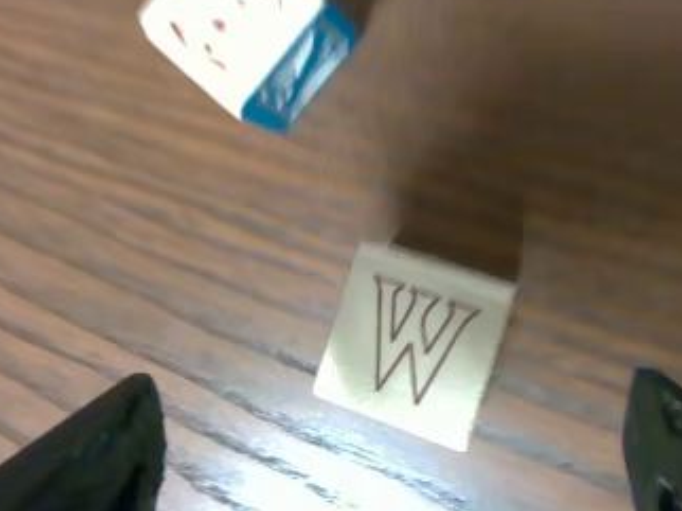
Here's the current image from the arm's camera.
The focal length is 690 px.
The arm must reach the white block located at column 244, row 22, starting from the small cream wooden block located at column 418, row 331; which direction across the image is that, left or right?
Left
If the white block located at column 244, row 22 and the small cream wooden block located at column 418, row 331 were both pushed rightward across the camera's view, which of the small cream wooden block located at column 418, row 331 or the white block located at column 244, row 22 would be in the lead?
The small cream wooden block
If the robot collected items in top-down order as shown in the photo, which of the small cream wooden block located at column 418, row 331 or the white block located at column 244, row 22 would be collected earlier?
The white block
